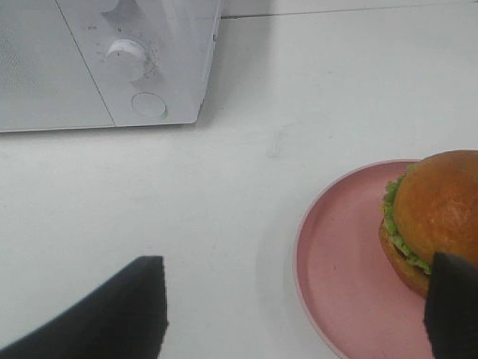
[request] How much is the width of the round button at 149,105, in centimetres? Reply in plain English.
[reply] roughly 3.6 centimeters
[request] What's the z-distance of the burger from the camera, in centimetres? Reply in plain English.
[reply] It's 32.3 centimeters away.
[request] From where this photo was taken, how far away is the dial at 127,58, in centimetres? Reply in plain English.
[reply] It's about 44.0 centimeters away.
